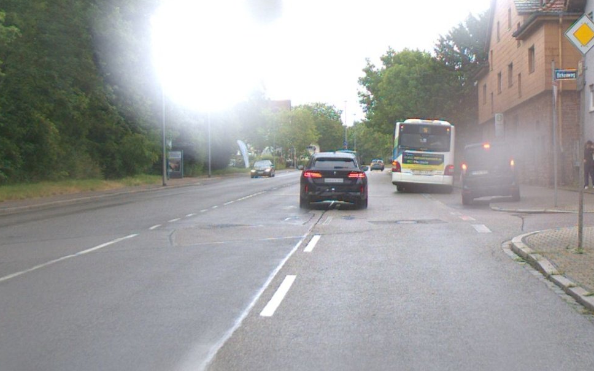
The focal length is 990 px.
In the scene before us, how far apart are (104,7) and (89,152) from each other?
762 inches

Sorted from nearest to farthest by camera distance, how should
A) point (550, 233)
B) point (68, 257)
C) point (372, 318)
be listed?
point (372, 318), point (68, 257), point (550, 233)

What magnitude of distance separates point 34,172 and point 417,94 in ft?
89.8

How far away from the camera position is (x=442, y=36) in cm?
6472

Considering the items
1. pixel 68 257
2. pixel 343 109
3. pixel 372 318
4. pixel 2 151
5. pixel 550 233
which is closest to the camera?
pixel 372 318

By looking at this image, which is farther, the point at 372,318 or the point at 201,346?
the point at 372,318

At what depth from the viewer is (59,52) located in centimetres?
4191

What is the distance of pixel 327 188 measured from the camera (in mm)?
26542

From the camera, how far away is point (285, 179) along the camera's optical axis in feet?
88.0

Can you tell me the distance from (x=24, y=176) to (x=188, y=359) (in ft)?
132

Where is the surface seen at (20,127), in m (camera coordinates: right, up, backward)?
(-12.15, 2.49, -45.08)

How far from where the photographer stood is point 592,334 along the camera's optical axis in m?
8.09

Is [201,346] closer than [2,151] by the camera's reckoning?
Yes

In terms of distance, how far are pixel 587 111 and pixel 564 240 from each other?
1017 inches

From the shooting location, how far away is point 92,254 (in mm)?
14776

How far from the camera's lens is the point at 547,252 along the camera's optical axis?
13637 millimetres

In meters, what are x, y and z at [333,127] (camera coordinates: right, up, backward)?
(0.98, 1.48, -26.56)

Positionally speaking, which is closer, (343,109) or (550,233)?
(550,233)

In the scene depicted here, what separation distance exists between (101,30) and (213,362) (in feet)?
119

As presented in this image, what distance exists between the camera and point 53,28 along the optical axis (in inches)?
1667

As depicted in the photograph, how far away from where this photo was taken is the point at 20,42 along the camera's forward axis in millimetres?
42101

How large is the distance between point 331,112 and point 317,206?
8.06ft

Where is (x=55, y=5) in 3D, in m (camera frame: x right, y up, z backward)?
(-10.30, 7.39, -43.41)
